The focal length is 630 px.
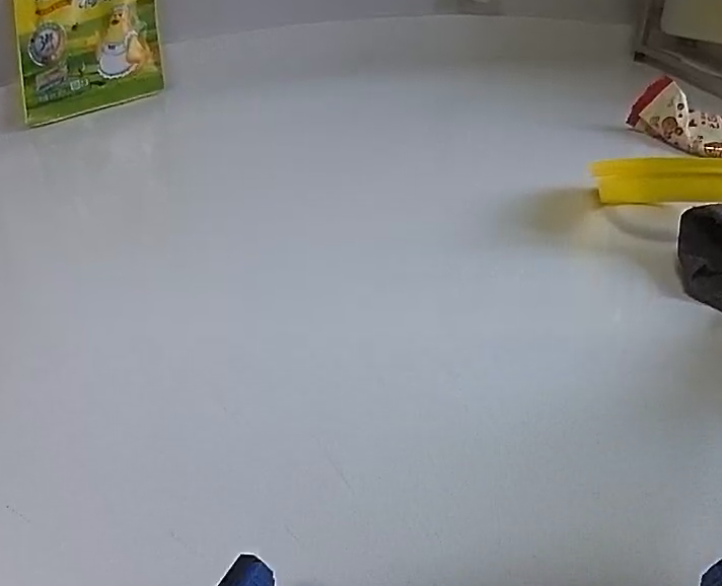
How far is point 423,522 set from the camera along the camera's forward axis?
145mm

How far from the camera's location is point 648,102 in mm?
377

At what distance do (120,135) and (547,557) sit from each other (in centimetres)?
40.4

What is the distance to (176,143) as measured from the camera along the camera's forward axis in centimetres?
38.8

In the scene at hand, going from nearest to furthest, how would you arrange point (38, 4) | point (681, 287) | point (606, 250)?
point (681, 287)
point (606, 250)
point (38, 4)

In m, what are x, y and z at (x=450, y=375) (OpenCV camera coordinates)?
(0.028, 0.026, 0.190)

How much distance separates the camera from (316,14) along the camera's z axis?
21.04 inches

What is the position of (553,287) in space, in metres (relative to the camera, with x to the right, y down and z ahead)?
(0.073, -0.003, 0.229)

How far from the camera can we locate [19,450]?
0.17 metres

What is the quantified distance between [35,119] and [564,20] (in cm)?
51.4

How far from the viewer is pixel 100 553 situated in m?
0.14

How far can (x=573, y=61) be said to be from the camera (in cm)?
57.7

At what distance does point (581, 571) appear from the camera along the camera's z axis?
0.423 ft

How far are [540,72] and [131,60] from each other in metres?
0.36

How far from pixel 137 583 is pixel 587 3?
0.66 m

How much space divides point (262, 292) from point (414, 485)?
106 millimetres

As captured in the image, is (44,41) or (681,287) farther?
(44,41)

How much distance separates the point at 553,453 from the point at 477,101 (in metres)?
0.34

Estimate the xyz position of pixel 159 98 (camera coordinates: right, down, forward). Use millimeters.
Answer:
(-174, -167, 492)

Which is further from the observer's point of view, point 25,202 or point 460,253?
point 25,202

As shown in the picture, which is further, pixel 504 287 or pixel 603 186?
pixel 603 186

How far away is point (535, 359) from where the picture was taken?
195 millimetres

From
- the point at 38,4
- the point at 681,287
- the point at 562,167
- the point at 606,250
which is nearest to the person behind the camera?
the point at 681,287
